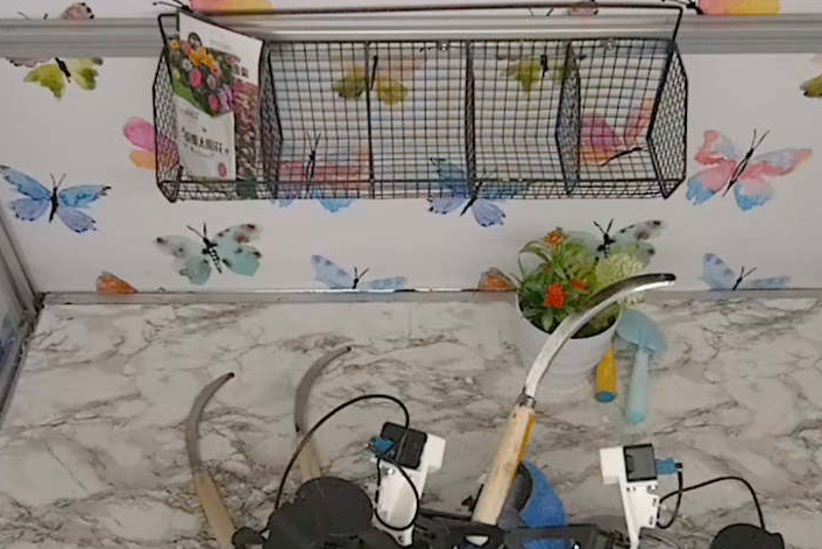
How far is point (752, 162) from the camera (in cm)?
111.5
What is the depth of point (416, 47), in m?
0.95
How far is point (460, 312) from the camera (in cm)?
121.6
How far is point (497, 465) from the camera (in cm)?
76.6
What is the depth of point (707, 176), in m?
1.13
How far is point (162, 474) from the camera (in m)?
1.05
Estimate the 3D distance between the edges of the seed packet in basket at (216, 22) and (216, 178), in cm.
15.5
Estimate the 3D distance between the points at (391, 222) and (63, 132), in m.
0.42
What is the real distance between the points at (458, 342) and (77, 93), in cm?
56.0
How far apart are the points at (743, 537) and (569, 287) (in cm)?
42.9
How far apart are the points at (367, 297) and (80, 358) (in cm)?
39.9
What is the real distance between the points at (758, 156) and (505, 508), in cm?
63.6
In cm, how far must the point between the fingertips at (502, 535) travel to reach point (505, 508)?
2.6
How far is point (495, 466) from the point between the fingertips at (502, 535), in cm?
6.0
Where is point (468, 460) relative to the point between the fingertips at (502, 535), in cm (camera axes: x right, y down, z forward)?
-2.9, -6.5, 0.5
